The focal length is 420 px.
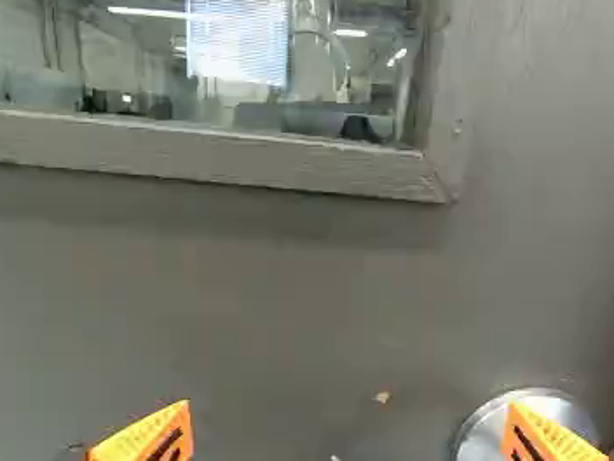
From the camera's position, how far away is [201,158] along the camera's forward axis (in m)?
0.214

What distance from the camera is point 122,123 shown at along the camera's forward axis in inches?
8.40

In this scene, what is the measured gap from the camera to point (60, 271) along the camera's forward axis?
0.233 meters

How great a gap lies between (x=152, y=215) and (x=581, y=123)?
215mm

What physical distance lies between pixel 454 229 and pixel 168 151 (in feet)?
0.480

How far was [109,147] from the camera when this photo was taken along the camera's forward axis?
0.716ft

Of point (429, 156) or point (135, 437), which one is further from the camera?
point (429, 156)

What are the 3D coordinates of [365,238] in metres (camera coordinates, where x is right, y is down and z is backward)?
(0.031, 0.005, -0.221)

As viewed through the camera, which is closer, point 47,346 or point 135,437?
point 135,437

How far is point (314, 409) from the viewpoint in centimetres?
23.8

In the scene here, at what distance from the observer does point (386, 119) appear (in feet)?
0.706

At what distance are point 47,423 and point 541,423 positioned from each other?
0.900 ft

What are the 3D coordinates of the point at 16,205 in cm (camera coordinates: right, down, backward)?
(-14.7, -1.1, -22.9)

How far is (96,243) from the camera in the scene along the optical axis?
0.754 feet

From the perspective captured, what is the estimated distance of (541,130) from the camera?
0.205 meters

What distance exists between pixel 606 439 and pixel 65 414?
0.335m

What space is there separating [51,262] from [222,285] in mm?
90

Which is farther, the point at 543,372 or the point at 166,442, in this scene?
the point at 543,372

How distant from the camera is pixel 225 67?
216 mm

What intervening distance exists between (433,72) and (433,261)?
0.293 feet

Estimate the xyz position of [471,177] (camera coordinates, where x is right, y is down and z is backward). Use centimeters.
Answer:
(8.2, -2.6, -21.2)
